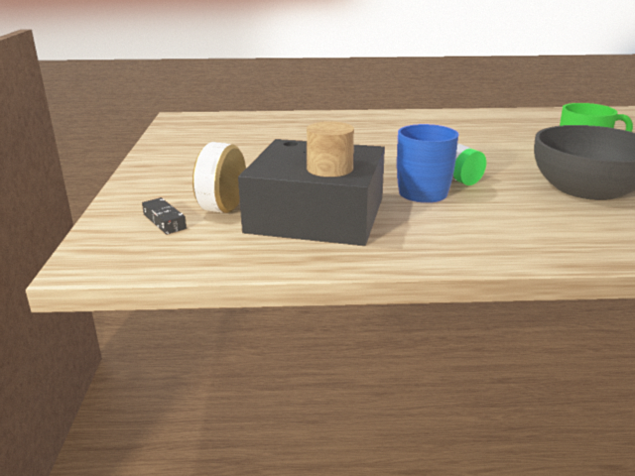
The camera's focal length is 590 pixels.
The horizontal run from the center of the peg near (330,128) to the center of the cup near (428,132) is 0.159 m.
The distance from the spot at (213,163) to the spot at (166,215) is 0.083 m.
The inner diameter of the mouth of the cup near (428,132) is 0.071 m.
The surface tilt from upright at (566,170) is 12 deg.
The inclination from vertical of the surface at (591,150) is 25 deg.
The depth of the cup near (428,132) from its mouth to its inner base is 0.078 m.
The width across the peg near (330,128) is 0.053 m.
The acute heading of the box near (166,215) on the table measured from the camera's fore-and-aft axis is 36 deg.
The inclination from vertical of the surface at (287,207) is 0 deg.
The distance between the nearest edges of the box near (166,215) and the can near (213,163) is 0.024 m.
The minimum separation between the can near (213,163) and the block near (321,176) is 0.026 m.
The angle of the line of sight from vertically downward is 63 deg.
